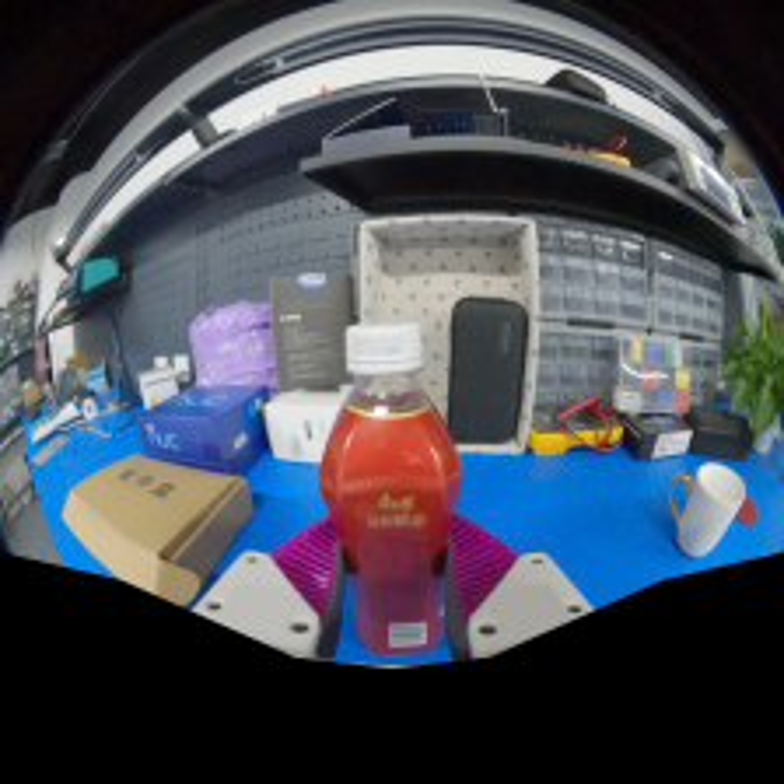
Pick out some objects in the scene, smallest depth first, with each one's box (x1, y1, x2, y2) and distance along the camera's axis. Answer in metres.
1. blue box: [136, 385, 270, 476]; 0.368 m
2. black case: [448, 298, 528, 444]; 0.403 m
3. clear plastic organizer box: [536, 217, 648, 326]; 0.423 m
4. white box: [266, 385, 350, 462]; 0.445 m
5. white box: [357, 214, 539, 455]; 0.471 m
6. gray box: [270, 273, 354, 392]; 0.484 m
7. purple plastic bag: [189, 301, 276, 396]; 0.512 m
8. white box: [136, 368, 178, 410]; 0.757 m

